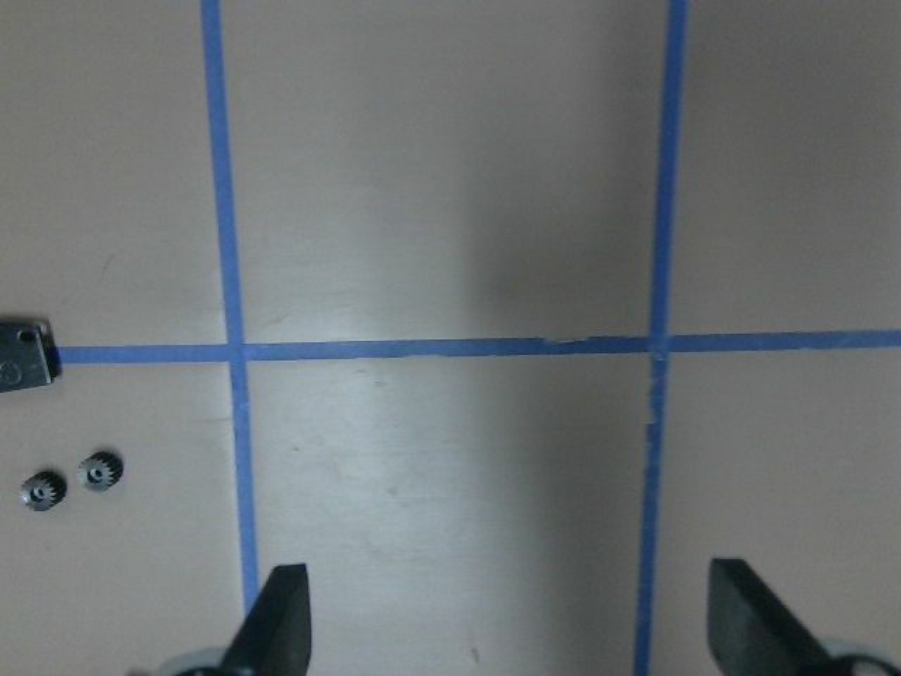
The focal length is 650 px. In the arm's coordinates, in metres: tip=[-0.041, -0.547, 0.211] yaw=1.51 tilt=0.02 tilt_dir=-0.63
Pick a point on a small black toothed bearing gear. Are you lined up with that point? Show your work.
Small black toothed bearing gear: pixel (99, 471)
Where the gripper would land: (482, 390)
Gap right in the picture ≈ -0.228 m
Gap up in the picture ≈ -0.043 m
Picture right, in the arm's axes = (cos(yaw), sin(yaw)) = (cos(1.51), sin(1.51)) = (0.061, 0.998)
Picture up, in the arm's axes = (-sin(yaw), cos(yaw)) = (-0.998, 0.061)
Move = gap right × picture right + gap up × picture up = -0.228 × (0.061, 0.998) + (-0.043) × (-0.998, 0.061) = (0.029, -0.230) m
Goal = tip + move = (-0.041, -0.547) + (0.029, -0.230) = (-0.012, -0.777) m
Length of the move = √(0.029² + (-0.230)²) = 0.232 m
Lined up (within 0.02 m)? 0.232 ≥ 0.02, so no
